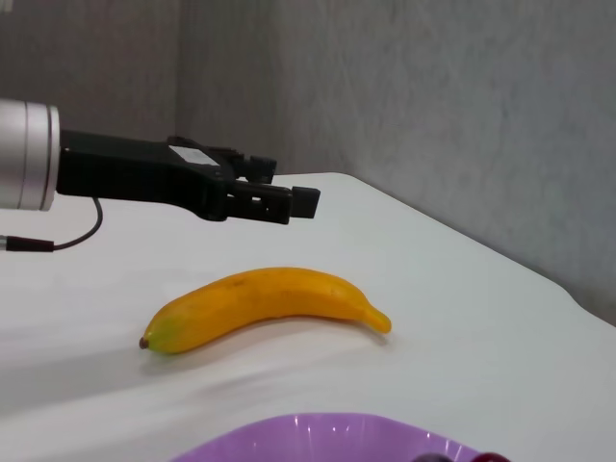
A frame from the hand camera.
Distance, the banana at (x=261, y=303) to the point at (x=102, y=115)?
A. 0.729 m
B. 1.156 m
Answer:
B
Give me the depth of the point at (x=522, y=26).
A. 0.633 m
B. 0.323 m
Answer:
A
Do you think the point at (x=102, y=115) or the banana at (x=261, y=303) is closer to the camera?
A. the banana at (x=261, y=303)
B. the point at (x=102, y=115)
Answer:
A
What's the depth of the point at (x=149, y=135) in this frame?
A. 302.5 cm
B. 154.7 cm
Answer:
B
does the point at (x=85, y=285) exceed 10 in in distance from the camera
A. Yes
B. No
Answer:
A
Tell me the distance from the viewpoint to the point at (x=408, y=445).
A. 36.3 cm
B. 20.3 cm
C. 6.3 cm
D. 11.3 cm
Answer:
A
